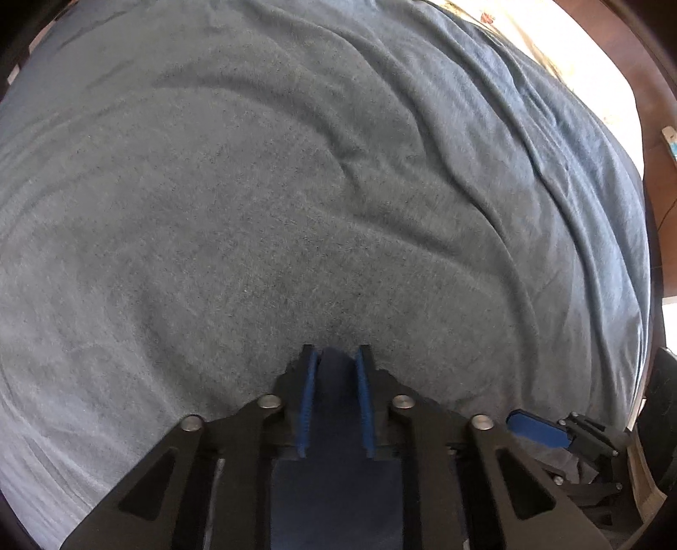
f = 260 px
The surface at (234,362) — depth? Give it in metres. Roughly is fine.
0.13
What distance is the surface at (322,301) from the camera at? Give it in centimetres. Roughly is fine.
14
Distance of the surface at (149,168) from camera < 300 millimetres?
yep
